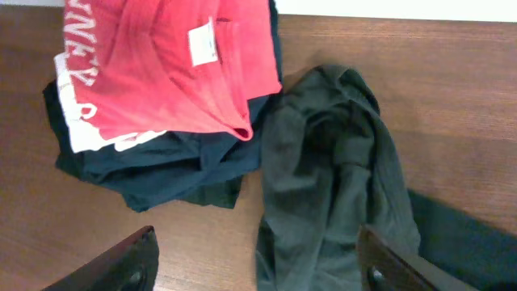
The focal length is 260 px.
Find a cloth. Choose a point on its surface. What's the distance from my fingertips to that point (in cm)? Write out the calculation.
Where the fingertips would meet: at (256, 238), depth ≈ 9.5 cm
Cloth: at (334, 188), depth ≈ 31.7 cm
Ahead = object depth - fingertip depth = 31.7 - 9.5 = 22.2 cm
Right of the fingertips ≈ 9.2 cm
Down from the fingertips ≈ 1.8 cm
Distance = sqrt(ahead^2 + right^2 + down^2) = sqrt(22.2^2 + 9.2^2 + 1.8^2) = 24.1 cm
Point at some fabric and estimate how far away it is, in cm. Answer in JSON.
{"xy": [192, 165], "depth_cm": 29.5}
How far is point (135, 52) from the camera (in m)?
0.26
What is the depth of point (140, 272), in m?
0.08
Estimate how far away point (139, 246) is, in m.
0.08
